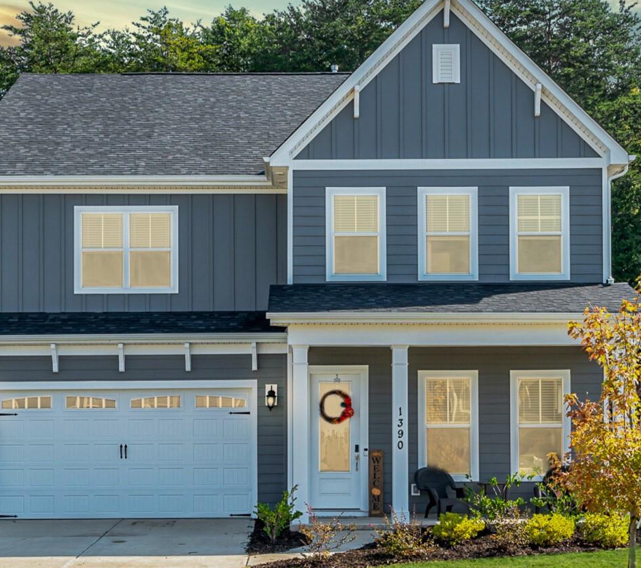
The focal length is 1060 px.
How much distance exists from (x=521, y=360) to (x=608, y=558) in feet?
18.2

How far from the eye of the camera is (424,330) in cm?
1649

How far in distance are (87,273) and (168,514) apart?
450cm

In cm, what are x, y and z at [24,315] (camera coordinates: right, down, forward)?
(-524, 56, 1870)

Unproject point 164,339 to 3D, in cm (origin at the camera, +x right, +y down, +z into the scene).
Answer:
(-265, 95, 1801)

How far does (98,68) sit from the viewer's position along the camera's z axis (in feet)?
127

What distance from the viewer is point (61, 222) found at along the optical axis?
18987mm

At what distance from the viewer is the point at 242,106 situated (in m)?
21.8

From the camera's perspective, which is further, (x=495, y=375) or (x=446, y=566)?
(x=495, y=375)

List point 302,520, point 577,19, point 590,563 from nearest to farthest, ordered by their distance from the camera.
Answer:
1. point 590,563
2. point 302,520
3. point 577,19

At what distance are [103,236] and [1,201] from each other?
194 cm

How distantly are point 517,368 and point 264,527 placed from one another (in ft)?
16.7

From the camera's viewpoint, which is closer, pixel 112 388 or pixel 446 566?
pixel 446 566

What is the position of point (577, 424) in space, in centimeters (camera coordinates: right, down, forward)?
(248, 135, 1030)

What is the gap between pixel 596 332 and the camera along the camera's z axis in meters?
10.5

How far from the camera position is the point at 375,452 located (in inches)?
691

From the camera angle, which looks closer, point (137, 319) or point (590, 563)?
point (590, 563)

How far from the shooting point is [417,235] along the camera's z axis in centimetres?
1809

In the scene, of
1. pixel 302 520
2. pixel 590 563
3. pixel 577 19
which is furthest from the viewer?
pixel 577 19

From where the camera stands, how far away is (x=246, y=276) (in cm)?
1904

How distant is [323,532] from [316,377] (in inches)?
194

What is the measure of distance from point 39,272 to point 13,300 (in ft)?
2.24

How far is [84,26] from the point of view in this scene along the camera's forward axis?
4090cm
